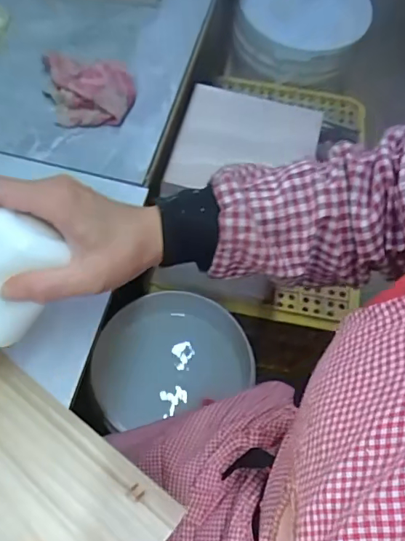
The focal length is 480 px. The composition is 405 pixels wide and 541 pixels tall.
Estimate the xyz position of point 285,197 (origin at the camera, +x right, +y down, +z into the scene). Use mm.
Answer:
(61, -53, 367)

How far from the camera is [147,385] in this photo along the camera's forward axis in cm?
78.6

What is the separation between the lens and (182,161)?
0.66 m

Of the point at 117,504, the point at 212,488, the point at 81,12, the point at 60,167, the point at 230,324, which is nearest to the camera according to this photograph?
the point at 117,504

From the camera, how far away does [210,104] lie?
689mm

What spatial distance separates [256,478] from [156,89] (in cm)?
43.3

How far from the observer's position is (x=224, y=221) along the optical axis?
1.153 feet

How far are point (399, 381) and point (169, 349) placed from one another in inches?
23.86

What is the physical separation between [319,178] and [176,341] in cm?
47.9

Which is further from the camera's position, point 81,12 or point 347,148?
point 81,12

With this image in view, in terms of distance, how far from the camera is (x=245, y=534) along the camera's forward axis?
0.38 metres

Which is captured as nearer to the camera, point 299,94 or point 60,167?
point 60,167

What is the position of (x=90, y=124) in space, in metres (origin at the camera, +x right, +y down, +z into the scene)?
(-0.123, -0.158, 0.533)

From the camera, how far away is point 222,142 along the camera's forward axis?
2.232 feet

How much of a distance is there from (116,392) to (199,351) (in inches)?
6.03

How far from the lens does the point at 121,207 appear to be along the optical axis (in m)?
0.35

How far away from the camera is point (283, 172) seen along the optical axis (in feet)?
1.26

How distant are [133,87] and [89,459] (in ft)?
1.31

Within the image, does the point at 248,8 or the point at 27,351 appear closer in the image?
the point at 27,351

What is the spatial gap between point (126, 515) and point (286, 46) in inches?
45.19

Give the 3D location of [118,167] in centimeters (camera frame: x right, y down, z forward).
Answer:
(-8.9, -10.8, 51.4)

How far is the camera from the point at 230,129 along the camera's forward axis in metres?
0.69

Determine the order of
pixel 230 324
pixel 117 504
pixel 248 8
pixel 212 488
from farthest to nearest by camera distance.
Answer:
1. pixel 248 8
2. pixel 230 324
3. pixel 212 488
4. pixel 117 504
